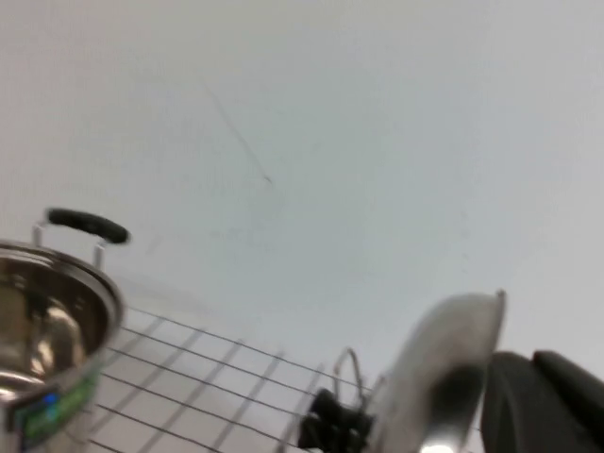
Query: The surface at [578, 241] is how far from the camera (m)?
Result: It's about 0.528 m away.
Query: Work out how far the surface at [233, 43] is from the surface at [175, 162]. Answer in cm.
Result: Roughly 14.2 cm in a straight line.
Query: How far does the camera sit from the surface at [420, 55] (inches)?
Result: Depth: 20.2 in.
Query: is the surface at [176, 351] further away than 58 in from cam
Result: no
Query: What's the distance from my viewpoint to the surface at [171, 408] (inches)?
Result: I'd say 21.0 in.
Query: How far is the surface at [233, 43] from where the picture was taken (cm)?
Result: It's 57.4 cm away.
